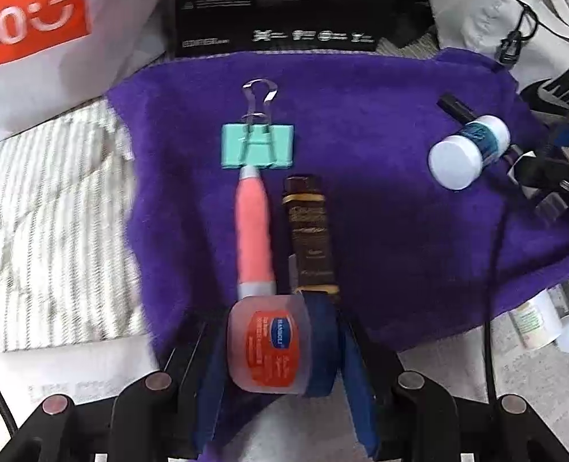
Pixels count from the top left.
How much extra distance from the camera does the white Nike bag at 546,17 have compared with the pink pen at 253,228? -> roughly 1.8 inches
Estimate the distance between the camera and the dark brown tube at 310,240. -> roughly 7.2 inches
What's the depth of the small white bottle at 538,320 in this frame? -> roughly 6.4 inches
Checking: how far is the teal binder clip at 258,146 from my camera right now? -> roughly 8.3 inches
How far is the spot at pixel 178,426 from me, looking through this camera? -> roughly 2.6 inches
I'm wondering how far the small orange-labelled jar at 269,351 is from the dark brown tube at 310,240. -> roughly 3.5 inches
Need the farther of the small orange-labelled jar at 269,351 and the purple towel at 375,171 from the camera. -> the purple towel
